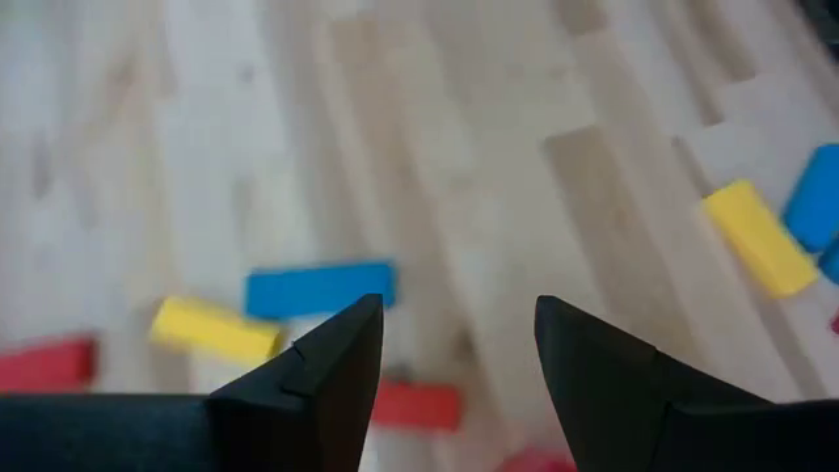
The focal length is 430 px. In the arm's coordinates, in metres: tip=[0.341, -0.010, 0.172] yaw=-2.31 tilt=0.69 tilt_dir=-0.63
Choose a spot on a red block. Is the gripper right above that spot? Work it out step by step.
Red block: at (414, 407)
Where the gripper would land: (465, 357)
Gap right in the picture ≈ -0.030 m
Gap up in the picture ≈ -0.028 m
Picture right, in the arm's axes = (cos(yaw), sin(yaw)) = (cos(-2.31), sin(-2.31)) = (-0.674, -0.739)
Picture up, in the arm's axes = (-sin(yaw), cos(yaw)) = (0.739, -0.674)
Move = gap right · picture right + gap up · picture up = -0.030 · (-0.674, -0.739) + (-0.028) · (0.739, -0.674) = (0.000, 0.041) m
New position = tip + move = (0.341, -0.010) + (0.000, 0.041) = (0.341, 0.031) m
Length of the move = √(0.000² + 0.041²) = 0.041 m
Lined up (within 0.02 m)? 0.041 ≥ 0.02, so no
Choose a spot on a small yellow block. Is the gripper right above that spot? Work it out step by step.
Small yellow block: at (197, 325)
Where the gripper would land: (465, 357)
Gap right in the picture ≈ -0.161 m
Gap up in the picture ≈ 0.017 m
Picture right, in the arm's axes = (cos(yaw), sin(yaw)) = (cos(-2.31), sin(-2.31)) = (-0.674, -0.739)
Picture up, in the arm's axes = (-sin(yaw), cos(yaw)) = (0.739, -0.674)
Move = gap right · picture right + gap up · picture up = -0.161 · (-0.674, -0.739) + 0.017 · (0.739, -0.674) = (0.121, 0.108) m
New position = tip + move = (0.341, -0.010) + (0.121, 0.108) = (0.462, 0.098) m
Length of the move = √(0.121² + 0.108²) = 0.162 m
Lined up (within 0.02 m)? 0.162 ≥ 0.02, so no
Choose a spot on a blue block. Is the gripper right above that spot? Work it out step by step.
Blue block: at (302, 290)
Where the gripper would land: (465, 357)
Gap right in the picture ≈ -0.099 m
Gap up in the picture ≈ 0.039 m
Picture right, in the arm's axes = (cos(yaw), sin(yaw)) = (cos(-2.31), sin(-2.31)) = (-0.674, -0.739)
Picture up, in the arm's axes = (-sin(yaw), cos(yaw)) = (0.739, -0.674)
Move = gap right · picture right + gap up · picture up = -0.099 · (-0.674, -0.739) + 0.039 · (0.739, -0.674) = (0.096, 0.047) m
New position = tip + move = (0.341, -0.010) + (0.096, 0.047) = (0.437, 0.037) m
Length of the move = √(0.096² + 0.047²) = 0.107 m
Lined up (within 0.02 m)? 0.107 ≥ 0.02, so no
